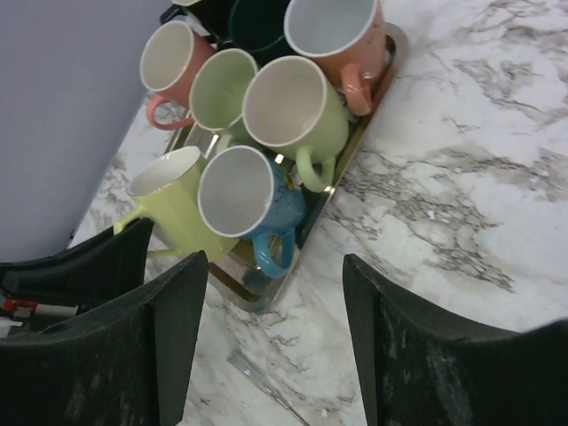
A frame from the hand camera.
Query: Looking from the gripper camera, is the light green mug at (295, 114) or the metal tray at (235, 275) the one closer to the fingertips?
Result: light green mug
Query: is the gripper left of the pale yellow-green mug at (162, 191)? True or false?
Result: false
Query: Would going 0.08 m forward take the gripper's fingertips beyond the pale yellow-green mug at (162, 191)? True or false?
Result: false
